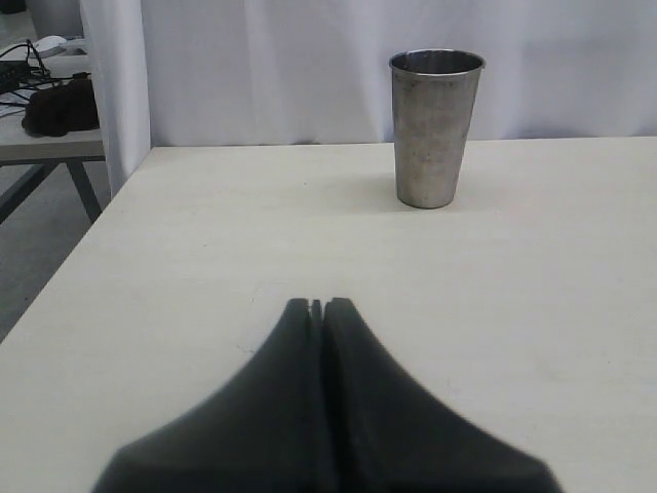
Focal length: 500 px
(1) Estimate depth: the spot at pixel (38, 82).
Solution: Looks like 1.025 m.
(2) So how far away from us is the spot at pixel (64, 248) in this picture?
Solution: 1.915 m, roughly.
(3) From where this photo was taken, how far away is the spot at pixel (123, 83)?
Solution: Somewhere near 0.592 m.
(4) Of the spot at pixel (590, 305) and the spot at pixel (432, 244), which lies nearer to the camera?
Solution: It looks like the spot at pixel (590, 305) is nearer.
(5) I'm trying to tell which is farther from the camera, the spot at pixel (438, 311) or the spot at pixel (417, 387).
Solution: Probably the spot at pixel (438, 311).
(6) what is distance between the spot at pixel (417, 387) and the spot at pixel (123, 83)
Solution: About 0.602 m apart.
